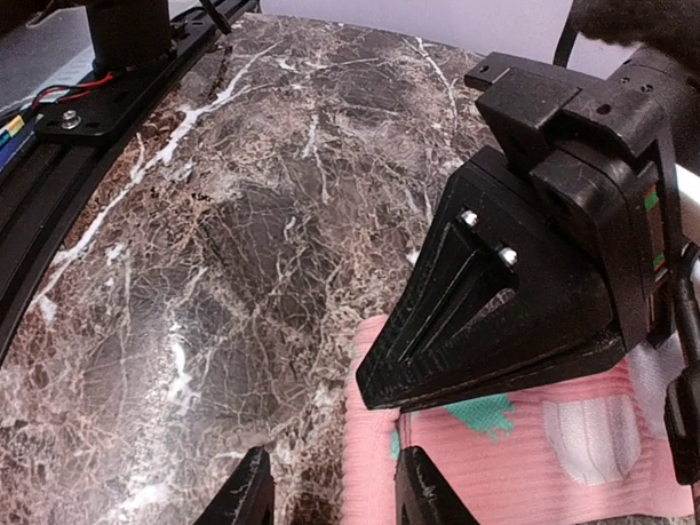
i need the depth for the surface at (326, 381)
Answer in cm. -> 14.3 cm or so.
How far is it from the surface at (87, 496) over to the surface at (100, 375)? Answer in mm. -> Around 48 mm, point to point.
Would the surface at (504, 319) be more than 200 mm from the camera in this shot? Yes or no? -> no
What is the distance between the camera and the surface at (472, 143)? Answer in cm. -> It's 25.6 cm away.
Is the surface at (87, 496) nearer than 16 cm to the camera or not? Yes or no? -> yes
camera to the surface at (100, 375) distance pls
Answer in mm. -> It's about 126 mm away.
